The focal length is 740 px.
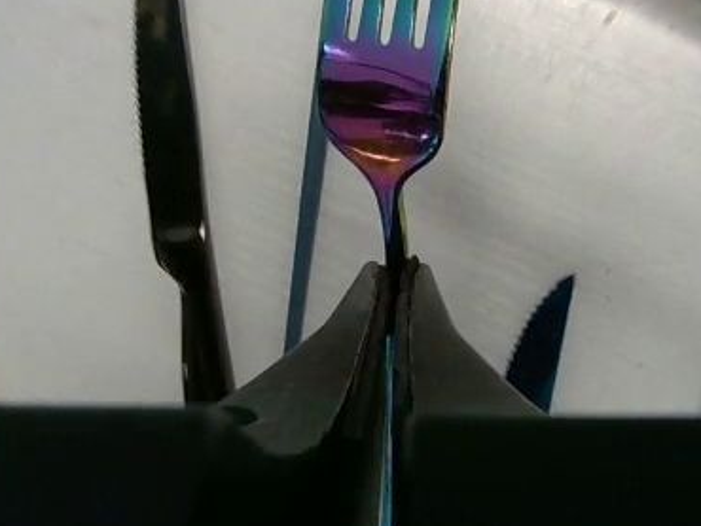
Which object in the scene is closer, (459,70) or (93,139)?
(459,70)

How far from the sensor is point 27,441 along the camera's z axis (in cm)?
3.6

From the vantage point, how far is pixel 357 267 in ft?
0.81

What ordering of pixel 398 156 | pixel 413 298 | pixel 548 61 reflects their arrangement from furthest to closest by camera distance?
pixel 548 61
pixel 398 156
pixel 413 298

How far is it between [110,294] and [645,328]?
0.18 m

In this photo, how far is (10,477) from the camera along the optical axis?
3.5cm

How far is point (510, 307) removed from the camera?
240mm

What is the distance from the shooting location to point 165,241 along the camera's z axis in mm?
254

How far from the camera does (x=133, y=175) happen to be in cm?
25.3

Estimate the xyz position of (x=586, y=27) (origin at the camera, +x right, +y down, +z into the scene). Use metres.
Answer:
(0.072, -0.072, 0.215)

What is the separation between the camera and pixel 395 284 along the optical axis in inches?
5.19

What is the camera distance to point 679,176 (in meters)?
0.22

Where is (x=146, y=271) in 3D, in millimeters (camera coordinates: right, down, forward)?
(-68, 2, 260)

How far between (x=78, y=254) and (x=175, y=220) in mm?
38

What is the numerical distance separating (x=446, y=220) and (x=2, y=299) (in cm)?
15.7

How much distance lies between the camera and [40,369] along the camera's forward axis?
0.907 feet

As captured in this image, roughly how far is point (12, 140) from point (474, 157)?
0.15 m

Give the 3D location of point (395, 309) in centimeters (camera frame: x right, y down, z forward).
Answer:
(0.7, 0.7, 12.0)

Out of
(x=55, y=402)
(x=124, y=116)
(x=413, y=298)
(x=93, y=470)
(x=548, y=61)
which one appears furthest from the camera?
(x=55, y=402)

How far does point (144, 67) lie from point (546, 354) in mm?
160

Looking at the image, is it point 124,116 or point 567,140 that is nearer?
point 567,140

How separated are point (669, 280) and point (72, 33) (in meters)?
0.21

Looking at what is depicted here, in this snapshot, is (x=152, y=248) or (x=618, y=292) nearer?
(x=618, y=292)
